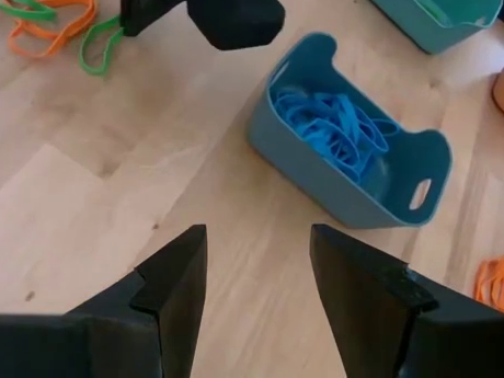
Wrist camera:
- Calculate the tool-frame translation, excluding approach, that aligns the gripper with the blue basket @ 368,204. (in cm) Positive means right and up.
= [8.7, -4.1]
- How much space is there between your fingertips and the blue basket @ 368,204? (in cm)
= 16.1
